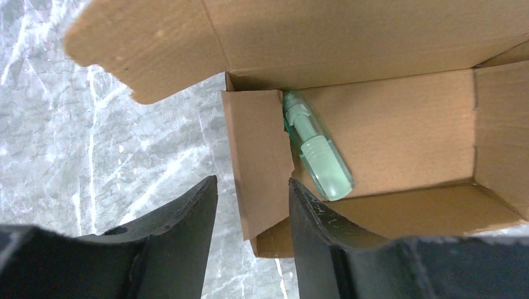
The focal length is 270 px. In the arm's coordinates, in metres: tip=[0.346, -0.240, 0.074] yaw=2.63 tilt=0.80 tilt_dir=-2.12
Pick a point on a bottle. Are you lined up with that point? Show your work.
Bottle: at (322, 160)
Going straight down, the gripper lands at: (252, 179)
Offset right in the image ≈ 0.049 m
Offset up in the image ≈ 0.008 m
Image right, in the arm's axes = (cos(yaw), sin(yaw)) = (cos(2.63), sin(2.63)) = (-0.872, 0.490)
Image up, in the arm's axes = (-sin(yaw), cos(yaw)) = (-0.490, -0.872)
Move = offset right × image right + offset up × image up = 0.049 × (-0.872, 0.490) + 0.008 × (-0.490, -0.872) = (-0.047, 0.017) m
New position = tip + move = (0.346, -0.240) + (-0.047, 0.017) = (0.299, -0.223) m
Distance to move = √((-0.047)² + 0.017²) = 0.050 m
Lined up (within 0.02 m)? 0.050 ≥ 0.02, so no
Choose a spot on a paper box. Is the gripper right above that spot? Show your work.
Paper box: at (421, 108)
Going straight down, the gripper lands at: (252, 179)
Offset right in the image ≈ 0.128 m
Offset up in the image ≈ 0.046 m
Image right, in the arm's axes = (cos(yaw), sin(yaw)) = (cos(2.63), sin(2.63)) = (-0.872, 0.490)
Image up, in the arm's axes = (-sin(yaw), cos(yaw)) = (-0.490, -0.872)
Move = offset right × image right + offset up × image up = 0.128 × (-0.872, 0.490) + 0.046 × (-0.490, -0.872) = (-0.134, 0.023) m
New position = tip + move = (0.346, -0.240) + (-0.134, 0.023) = (0.212, -0.217) m
Distance to move = √((-0.134)² + 0.023²) = 0.136 m
Lined up (within 0.02 m)? 0.136 ≥ 0.02, so no
